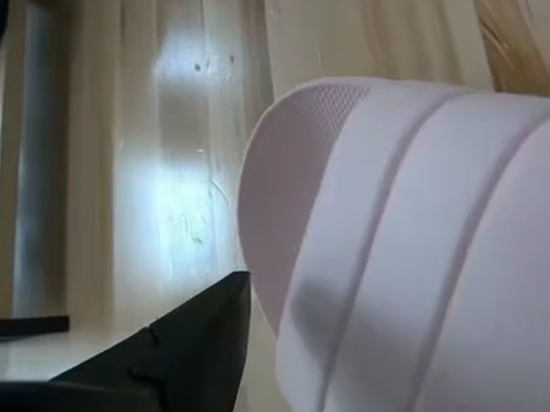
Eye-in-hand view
Tell me if the wide strap @ (453, 243) is beyond 0.1 metres from the camera. no
Does the spot at pixel (517, 65) appear deeper in the image than the spot at pixel (377, 52)? no
Say how far the spot at pixel (517, 65) is from the wide strap @ (453, 243). I need it in m. Digits only. 0.096
From the camera's point of view, is the spot at pixel (377, 176) or the spot at pixel (182, 251) farther away? spot at pixel (182, 251)
Is the spot at pixel (488, 138) in front of the spot at pixel (200, 278), as seen from the camera? yes
How far into the scene is the spot at pixel (229, 353), counting from the camera (m)? Digits only. 0.085
How far do you reckon the spot at pixel (488, 138) is from the spot at pixel (377, 176) (m)? Digits only. 0.023
